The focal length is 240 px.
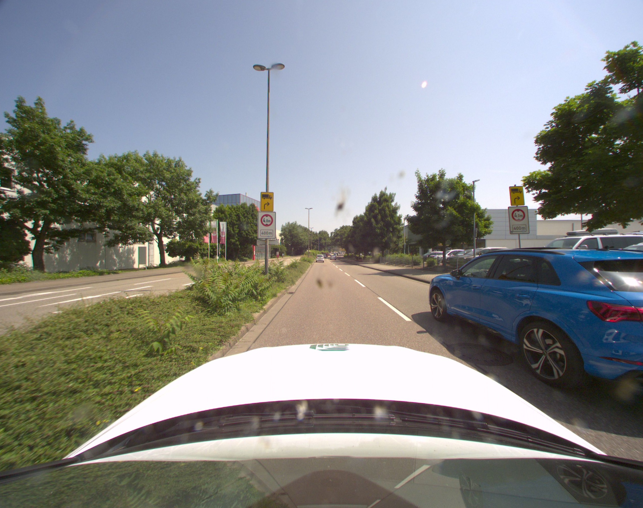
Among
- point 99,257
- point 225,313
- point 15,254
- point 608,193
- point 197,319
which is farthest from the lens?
point 99,257

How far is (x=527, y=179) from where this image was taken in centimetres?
941

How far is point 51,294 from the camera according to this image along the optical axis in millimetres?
10895

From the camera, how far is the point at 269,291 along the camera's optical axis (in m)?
7.45

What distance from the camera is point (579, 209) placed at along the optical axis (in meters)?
9.03

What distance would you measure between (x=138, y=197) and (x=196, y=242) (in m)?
12.6

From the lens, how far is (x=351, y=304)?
24.4 feet

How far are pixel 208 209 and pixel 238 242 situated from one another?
54.0 ft

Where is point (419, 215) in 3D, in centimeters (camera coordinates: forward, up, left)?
(1971, 296, -765)

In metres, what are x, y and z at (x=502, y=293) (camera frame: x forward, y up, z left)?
(3.43, -0.58, -2.52)

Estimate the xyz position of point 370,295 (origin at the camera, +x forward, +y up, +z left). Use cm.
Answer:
(895, -156, -166)

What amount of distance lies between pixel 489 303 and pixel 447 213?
14.2 meters

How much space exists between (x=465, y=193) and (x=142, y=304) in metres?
20.2

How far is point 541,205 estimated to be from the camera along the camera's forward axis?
28.9 ft

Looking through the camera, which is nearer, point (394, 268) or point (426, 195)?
point (426, 195)

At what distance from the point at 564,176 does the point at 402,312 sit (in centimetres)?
713

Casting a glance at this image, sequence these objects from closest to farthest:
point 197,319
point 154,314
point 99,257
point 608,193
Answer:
point 154,314 < point 197,319 < point 608,193 < point 99,257

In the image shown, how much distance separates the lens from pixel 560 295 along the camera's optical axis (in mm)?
2673

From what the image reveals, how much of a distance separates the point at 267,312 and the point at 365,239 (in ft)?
112

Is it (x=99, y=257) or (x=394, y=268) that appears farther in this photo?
(x=99, y=257)

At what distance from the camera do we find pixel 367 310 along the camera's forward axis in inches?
256

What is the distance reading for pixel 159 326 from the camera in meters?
2.69
